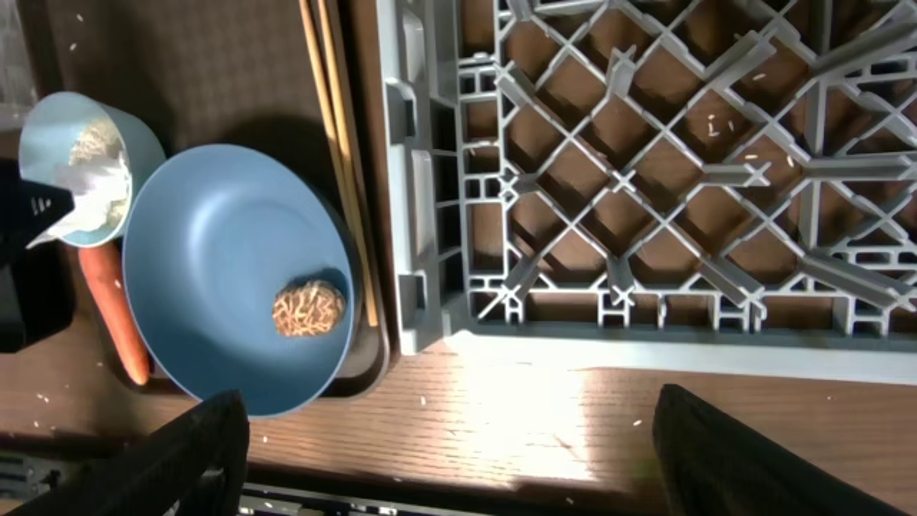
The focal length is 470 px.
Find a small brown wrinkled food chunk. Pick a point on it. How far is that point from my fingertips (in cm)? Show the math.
Where the fingertips would meet: pixel (453, 426), depth ≈ 9.5 cm
Small brown wrinkled food chunk: pixel (310, 306), depth ≈ 34.4 cm
Forward = object depth − fingertip depth = 34.4 − 9.5 = 24.9 cm
Right of the fingertips ≈ -10.6 cm
Down from the fingertips ≈ 0.2 cm
Total distance = √(forward² + right² + down²) = √(24.9² + (-10.6)² + 0.2²) = 27.1 cm
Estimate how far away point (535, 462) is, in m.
0.346
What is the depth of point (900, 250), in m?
0.243
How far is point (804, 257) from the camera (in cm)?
25.7
